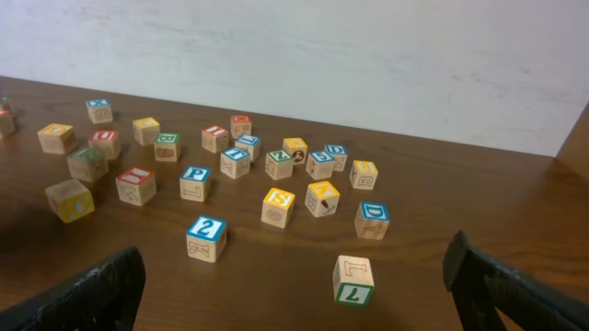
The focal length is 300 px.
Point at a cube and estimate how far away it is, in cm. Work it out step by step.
Position in the image: (68, 194)
Edge pixels: (63, 182), (77, 218)
Apparent size = √((77 − 63)² + (218 − 182)²) = 39 px
Actual size ≈ 4.0 cm
Depth = focal length × actual size / apparent size = 300 × 4.0 / 39 = 30.8 cm
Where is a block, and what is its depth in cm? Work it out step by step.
Position in the image: (207, 230)
Edge pixels: (200, 260), (212, 217)
Apparent size = √((212 − 200)² + (260 − 217)²) = 45 px
Actual size ≈ 4.2 cm
Depth = focal length × actual size / apparent size = 300 × 4.2 / 45 = 28.0 cm
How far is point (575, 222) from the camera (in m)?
0.44
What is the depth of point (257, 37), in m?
0.55
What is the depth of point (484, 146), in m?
0.64
